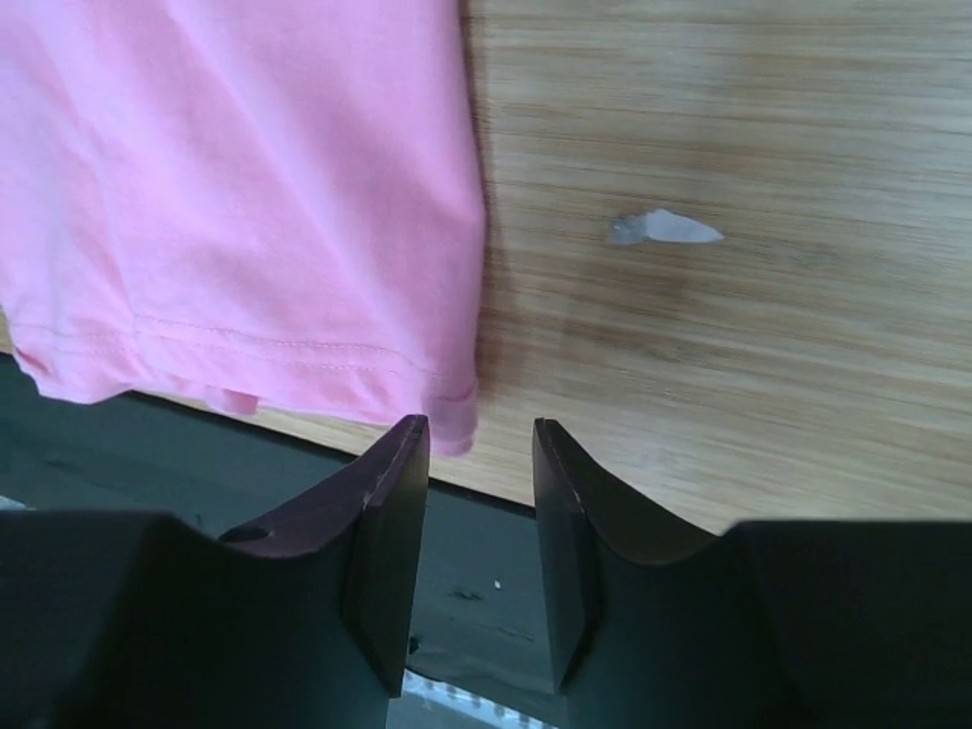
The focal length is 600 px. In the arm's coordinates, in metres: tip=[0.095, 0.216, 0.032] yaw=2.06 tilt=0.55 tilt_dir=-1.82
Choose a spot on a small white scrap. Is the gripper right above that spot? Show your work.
Small white scrap: pixel (662, 227)
Spot straight below the gripper: (513, 390)
Offset right in the image ≈ 0.034 m
Offset up in the image ≈ 0.052 m
Image right, in the arm's axes = (cos(yaw), sin(yaw)) = (cos(2.06), sin(2.06)) = (-0.470, 0.883)
Image up, in the arm's axes = (-sin(yaw), cos(yaw)) = (-0.883, -0.470)
Move = offset right × image right + offset up × image up = 0.034 × (-0.470, 0.883) + 0.052 × (-0.883, -0.470) = (-0.062, 0.006) m
New position = tip + move = (0.095, 0.216) + (-0.062, 0.006) = (0.033, 0.222) m
Length of the move = √((-0.062)² + 0.006²) = 0.062 m
Lined up (within 0.02 m)? 0.062 ≥ 0.02, so no
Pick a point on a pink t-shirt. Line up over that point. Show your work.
Pink t-shirt: pixel (240, 193)
Spot straight below the gripper: (513, 390)
Offset right in the image ≈ -0.075 m
Offset up in the image ≈ 0.050 m
Image right, in the arm's axes = (cos(yaw), sin(yaw)) = (cos(2.06), sin(2.06)) = (-0.470, 0.883)
Image up, in the arm's axes = (-sin(yaw), cos(yaw)) = (-0.883, -0.470)
Move = offset right × image right + offset up × image up = -0.075 × (-0.470, 0.883) + 0.050 × (-0.883, -0.470) = (-0.009, -0.090) m
New position = tip + move = (0.095, 0.216) + (-0.009, -0.090) = (0.086, 0.126) m
Length of the move = √((-0.009)² + (-0.090)²) = 0.090 m
Lined up before moving (within 0.02 m)? 0.090 ≥ 0.02, so no
